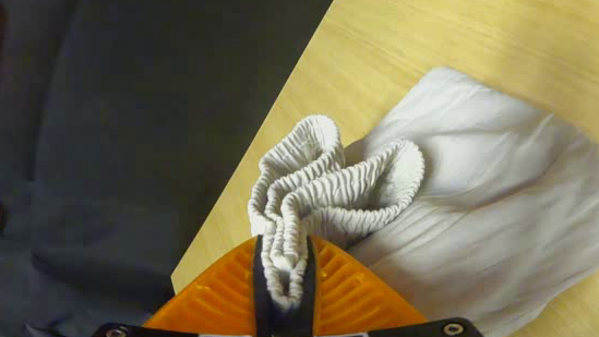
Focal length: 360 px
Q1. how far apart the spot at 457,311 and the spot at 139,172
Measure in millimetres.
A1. 562 millimetres.

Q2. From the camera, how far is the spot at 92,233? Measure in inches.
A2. 24.3 inches.

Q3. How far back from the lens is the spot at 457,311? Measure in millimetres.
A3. 136 millimetres.

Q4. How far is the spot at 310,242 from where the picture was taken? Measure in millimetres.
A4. 134 millimetres.

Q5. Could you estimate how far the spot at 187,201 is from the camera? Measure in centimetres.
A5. 66.1 centimetres.

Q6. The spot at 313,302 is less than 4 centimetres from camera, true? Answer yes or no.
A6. No.

